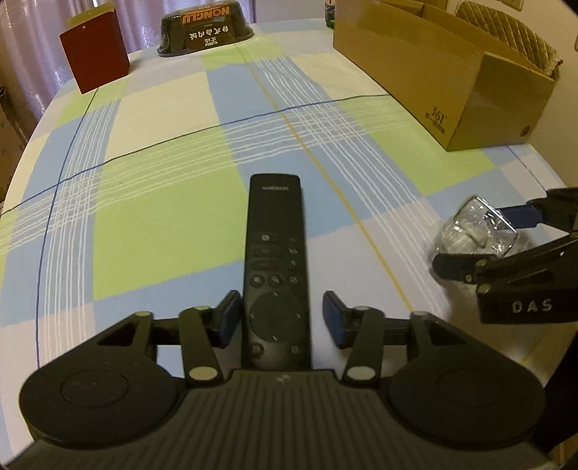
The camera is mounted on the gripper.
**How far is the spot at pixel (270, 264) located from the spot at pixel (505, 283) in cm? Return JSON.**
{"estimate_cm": 12.9}

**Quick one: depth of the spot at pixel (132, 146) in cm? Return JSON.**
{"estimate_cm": 26.3}

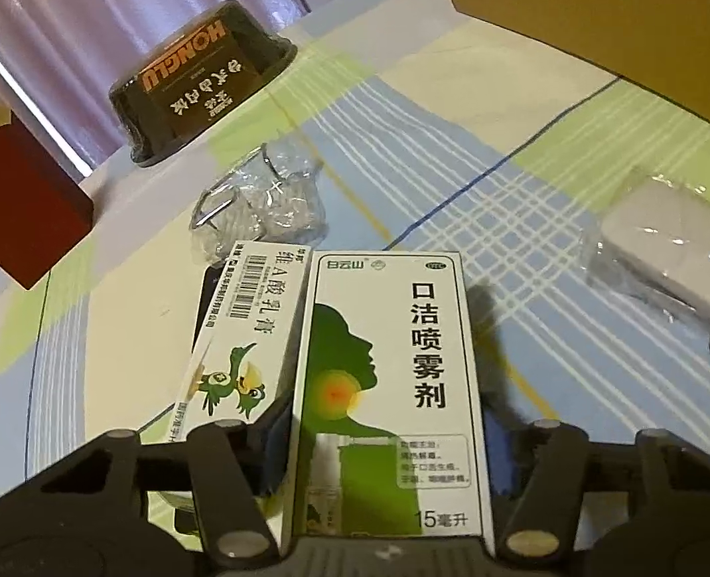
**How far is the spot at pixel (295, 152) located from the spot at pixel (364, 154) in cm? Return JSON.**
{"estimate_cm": 6.3}

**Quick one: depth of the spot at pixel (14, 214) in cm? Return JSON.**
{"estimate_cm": 39.2}

